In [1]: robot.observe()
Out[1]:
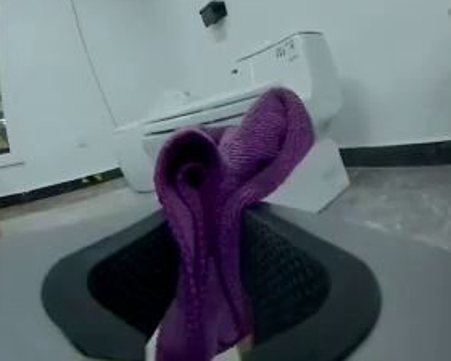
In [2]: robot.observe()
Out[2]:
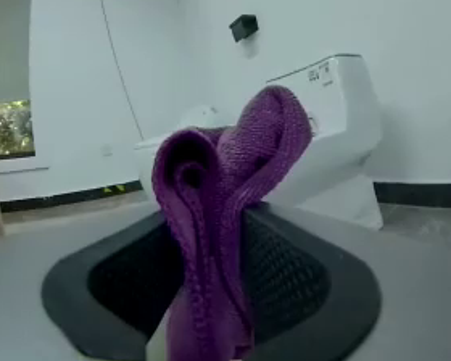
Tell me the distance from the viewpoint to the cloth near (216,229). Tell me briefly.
The cloth near (216,229) sits 0.11 m from the camera.
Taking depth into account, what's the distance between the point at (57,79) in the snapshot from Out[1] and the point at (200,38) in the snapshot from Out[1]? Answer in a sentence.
In the real scene, the point at (57,79) in the snapshot from Out[1] and the point at (200,38) in the snapshot from Out[1] are separated by 1.31 m, point to point.
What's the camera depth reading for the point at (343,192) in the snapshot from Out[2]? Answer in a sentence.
The point at (343,192) in the snapshot from Out[2] has a depth from the camera of 0.74 m.
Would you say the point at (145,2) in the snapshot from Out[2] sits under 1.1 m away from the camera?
no
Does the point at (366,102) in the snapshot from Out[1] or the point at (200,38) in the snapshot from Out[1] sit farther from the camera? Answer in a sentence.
Between the point at (366,102) in the snapshot from Out[1] and the point at (200,38) in the snapshot from Out[1], the object deeper in the scene is the point at (200,38) in the snapshot from Out[1].
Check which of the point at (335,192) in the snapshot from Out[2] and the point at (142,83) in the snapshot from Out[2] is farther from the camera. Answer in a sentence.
Between the point at (142,83) in the snapshot from Out[2] and the point at (335,192) in the snapshot from Out[2], the one that lies farther from the camera is the point at (142,83) in the snapshot from Out[2].
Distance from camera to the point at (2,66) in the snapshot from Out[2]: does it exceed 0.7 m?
yes
